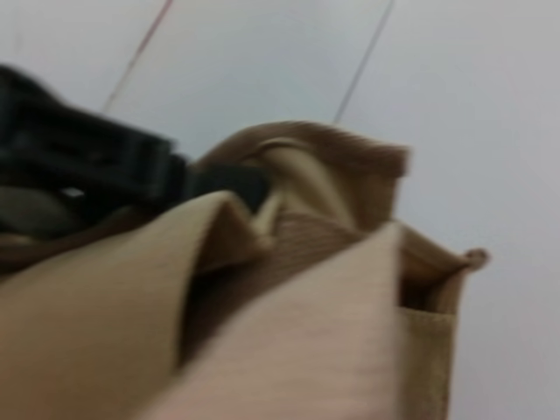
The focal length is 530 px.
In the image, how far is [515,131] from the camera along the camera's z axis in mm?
559

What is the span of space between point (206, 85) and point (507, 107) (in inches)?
16.23

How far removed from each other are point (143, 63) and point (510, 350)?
26.38 inches

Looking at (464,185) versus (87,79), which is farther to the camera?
(87,79)

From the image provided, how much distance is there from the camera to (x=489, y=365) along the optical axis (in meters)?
0.472

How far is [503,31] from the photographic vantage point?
0.618 m

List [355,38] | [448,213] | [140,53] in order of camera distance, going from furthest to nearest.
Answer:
[140,53] → [355,38] → [448,213]

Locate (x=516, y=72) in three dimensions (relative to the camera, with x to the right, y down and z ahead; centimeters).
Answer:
(25.4, -15.3, 58.8)

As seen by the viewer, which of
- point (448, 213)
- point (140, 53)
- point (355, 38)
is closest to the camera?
point (448, 213)

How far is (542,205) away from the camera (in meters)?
0.514

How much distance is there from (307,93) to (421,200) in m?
0.222

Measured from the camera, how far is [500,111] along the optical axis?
1.892ft

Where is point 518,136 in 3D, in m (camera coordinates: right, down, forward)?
(0.241, -0.078, 0.556)

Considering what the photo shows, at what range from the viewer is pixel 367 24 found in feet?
2.312

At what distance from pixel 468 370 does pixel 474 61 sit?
34.9 cm

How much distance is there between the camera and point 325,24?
73.3cm

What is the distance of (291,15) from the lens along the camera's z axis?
767 mm

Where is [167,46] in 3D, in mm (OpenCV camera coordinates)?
(-187, -259, 841)

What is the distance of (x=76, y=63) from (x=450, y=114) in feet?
1.814

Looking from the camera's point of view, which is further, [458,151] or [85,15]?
[85,15]

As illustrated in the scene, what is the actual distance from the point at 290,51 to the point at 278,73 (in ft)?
0.127

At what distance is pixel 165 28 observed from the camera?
2.819ft

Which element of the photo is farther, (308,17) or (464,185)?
(308,17)
